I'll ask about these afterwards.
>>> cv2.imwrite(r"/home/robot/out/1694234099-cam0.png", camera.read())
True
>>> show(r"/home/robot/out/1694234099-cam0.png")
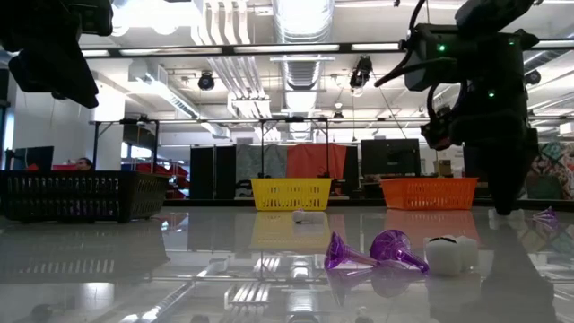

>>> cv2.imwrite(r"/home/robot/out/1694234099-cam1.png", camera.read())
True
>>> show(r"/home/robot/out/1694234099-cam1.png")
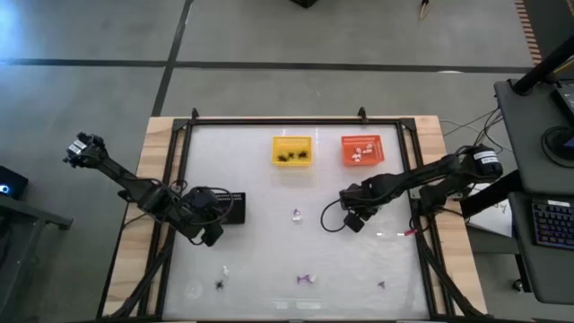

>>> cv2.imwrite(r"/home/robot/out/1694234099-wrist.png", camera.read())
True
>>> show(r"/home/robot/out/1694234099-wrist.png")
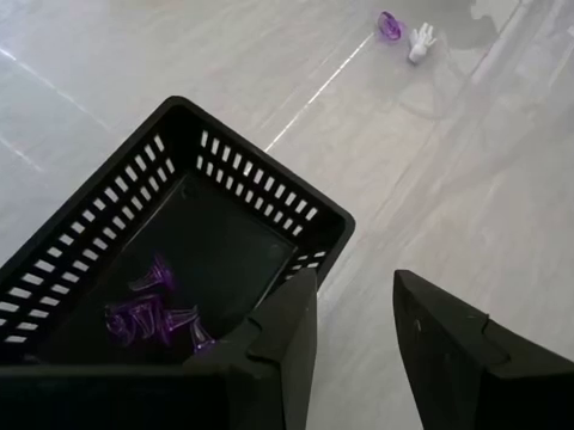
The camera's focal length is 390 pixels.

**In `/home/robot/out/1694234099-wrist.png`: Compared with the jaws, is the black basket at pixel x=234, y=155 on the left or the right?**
Left

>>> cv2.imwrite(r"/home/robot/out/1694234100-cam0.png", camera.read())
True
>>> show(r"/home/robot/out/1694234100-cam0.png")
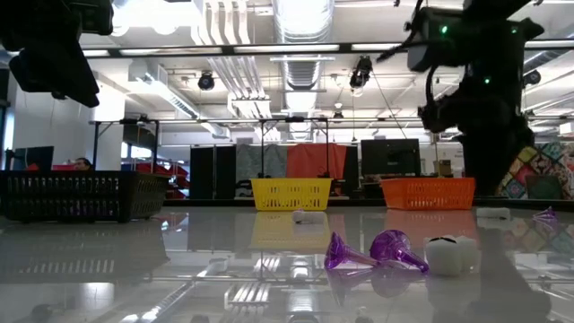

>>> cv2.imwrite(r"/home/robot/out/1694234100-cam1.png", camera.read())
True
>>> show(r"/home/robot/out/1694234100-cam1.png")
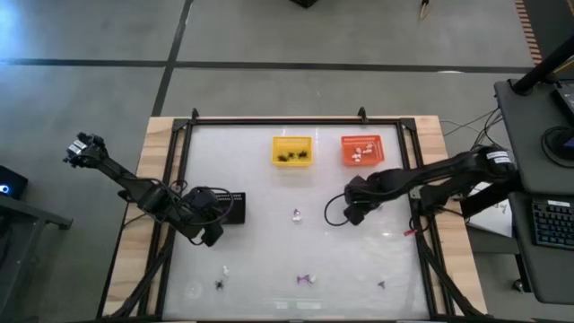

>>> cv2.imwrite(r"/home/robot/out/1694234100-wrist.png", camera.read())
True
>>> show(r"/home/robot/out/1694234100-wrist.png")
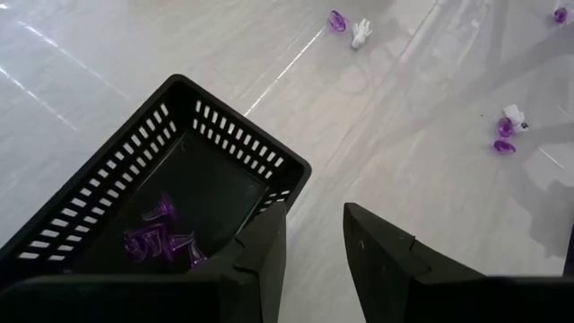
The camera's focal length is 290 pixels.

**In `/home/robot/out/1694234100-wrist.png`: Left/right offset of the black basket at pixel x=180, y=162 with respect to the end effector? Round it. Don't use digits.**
Ten centimetres to the left

